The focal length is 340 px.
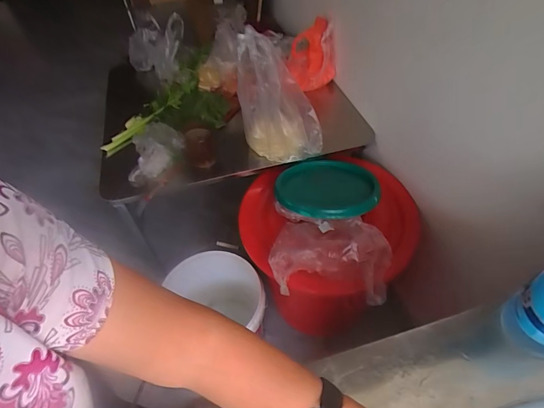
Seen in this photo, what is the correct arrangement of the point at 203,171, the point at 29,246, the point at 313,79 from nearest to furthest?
the point at 29,246
the point at 203,171
the point at 313,79

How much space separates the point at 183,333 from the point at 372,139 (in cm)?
96.0

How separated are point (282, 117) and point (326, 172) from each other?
0.729 ft

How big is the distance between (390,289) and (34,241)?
1.141 metres

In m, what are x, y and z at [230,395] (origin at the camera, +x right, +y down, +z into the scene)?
(-0.038, 0.177, 0.316)

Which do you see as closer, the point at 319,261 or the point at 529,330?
the point at 529,330

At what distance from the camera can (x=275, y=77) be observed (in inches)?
34.33

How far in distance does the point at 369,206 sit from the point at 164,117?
30.55 inches

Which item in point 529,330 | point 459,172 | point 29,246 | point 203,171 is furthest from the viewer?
point 203,171

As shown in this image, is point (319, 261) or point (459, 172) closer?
point (319, 261)

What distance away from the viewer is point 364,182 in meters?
0.956

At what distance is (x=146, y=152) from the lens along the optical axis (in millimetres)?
1035

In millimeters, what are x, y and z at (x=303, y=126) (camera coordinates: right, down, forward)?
(89, -224, 988)

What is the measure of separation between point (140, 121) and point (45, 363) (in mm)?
1092

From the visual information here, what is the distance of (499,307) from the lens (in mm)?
505

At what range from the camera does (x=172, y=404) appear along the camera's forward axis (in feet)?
3.615

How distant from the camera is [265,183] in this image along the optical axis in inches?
43.21

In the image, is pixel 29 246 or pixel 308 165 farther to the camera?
pixel 308 165

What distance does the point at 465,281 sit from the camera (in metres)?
1.018

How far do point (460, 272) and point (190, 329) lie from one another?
3.188 feet

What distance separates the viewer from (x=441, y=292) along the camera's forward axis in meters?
1.068

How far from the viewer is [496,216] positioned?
90.2 cm

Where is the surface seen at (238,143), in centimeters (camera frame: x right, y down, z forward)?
(-11.1, -20.0, 114.1)
